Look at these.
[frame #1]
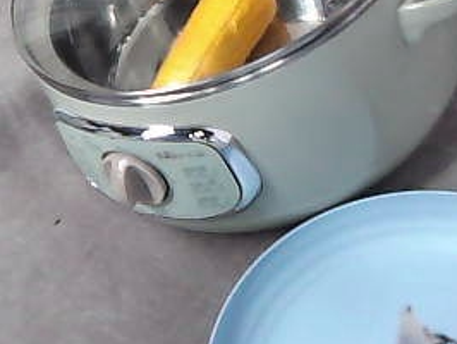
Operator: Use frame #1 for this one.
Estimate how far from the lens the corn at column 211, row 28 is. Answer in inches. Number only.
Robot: 18.2
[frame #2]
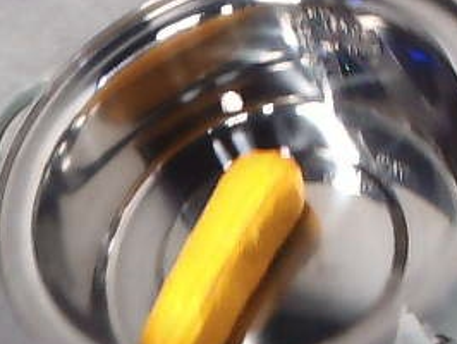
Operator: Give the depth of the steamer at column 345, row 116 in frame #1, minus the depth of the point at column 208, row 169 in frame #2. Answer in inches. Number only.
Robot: -2.5
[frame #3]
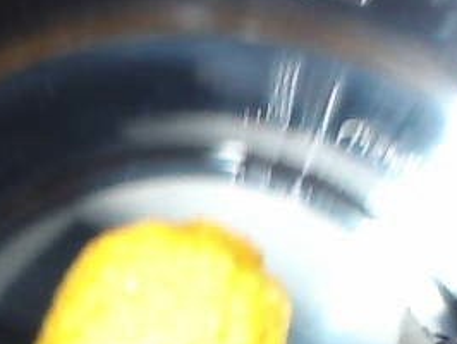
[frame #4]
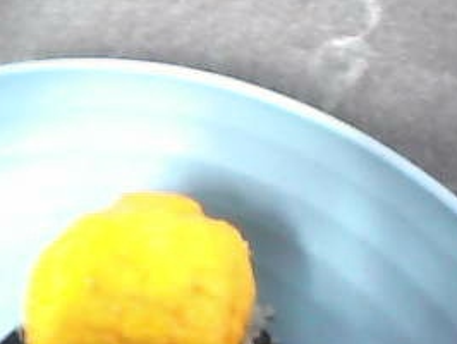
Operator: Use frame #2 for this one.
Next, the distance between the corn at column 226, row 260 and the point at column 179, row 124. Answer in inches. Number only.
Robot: 4.0
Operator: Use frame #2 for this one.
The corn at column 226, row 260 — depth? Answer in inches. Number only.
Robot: 14.5
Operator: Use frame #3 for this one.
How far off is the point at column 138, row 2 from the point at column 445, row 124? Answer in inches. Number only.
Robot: 2.8
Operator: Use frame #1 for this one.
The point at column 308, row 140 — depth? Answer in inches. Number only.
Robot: 15.3
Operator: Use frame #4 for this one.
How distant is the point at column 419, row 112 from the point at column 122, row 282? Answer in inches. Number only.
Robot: 3.0
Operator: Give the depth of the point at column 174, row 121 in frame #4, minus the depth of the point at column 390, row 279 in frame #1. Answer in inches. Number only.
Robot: -10.7
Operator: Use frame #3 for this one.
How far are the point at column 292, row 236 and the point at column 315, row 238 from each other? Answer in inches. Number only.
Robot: 0.2
